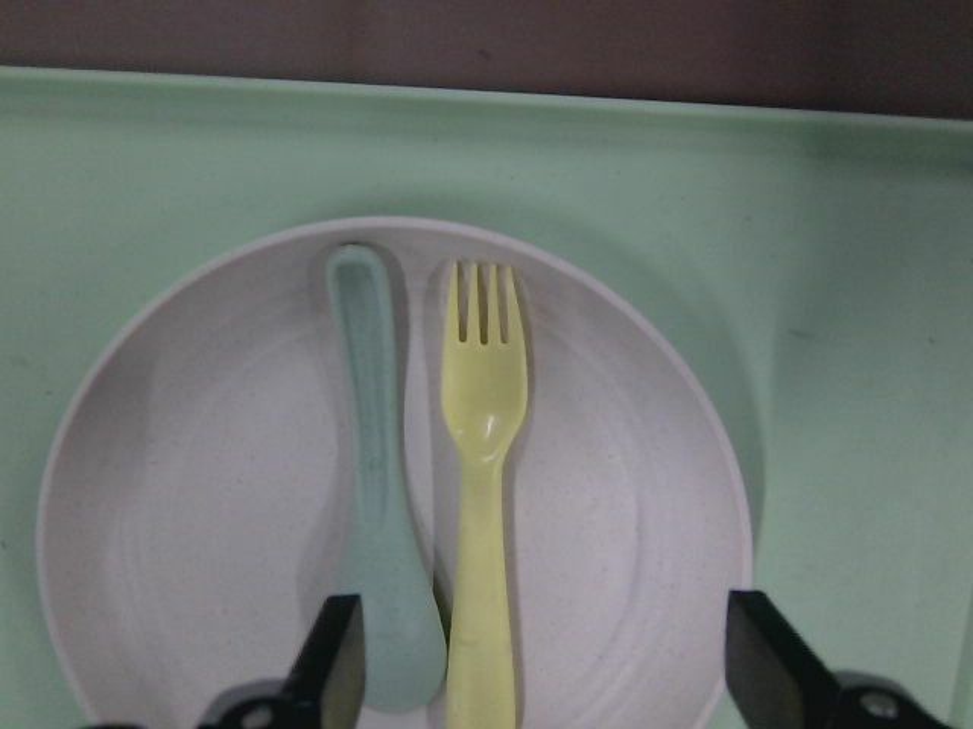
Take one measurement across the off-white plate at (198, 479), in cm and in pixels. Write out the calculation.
Actual span ≈ 18.9 cm
Edge pixels: (46, 473), (738, 473)
Span in pixels = 738 - 46 = 692 px
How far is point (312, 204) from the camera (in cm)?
20.8
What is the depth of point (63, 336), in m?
0.213
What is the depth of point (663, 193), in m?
0.209
